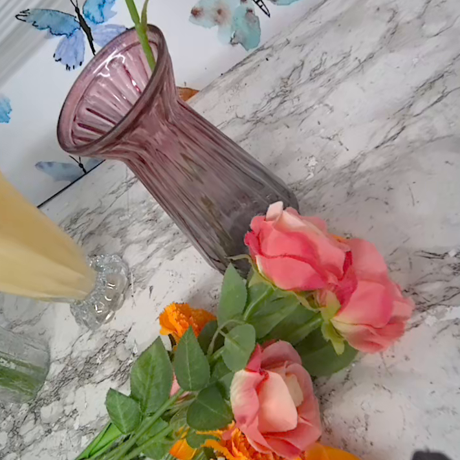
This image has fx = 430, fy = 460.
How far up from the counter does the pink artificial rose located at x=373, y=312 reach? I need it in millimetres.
56 mm
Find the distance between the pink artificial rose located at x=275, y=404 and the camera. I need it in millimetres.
284 mm
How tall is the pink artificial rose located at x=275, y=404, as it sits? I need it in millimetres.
78 mm
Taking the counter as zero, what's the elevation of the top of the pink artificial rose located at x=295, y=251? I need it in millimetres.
100 mm
